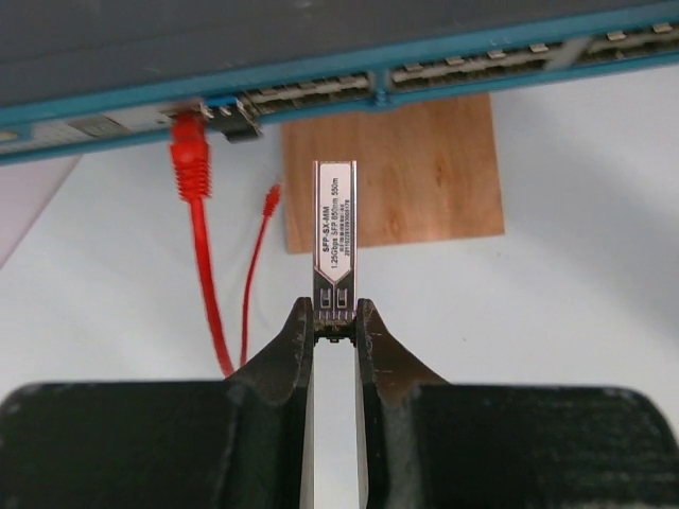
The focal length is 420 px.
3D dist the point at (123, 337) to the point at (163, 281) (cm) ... 7.9
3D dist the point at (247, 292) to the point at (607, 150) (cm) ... 39.5
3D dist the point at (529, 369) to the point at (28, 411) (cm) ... 44.3
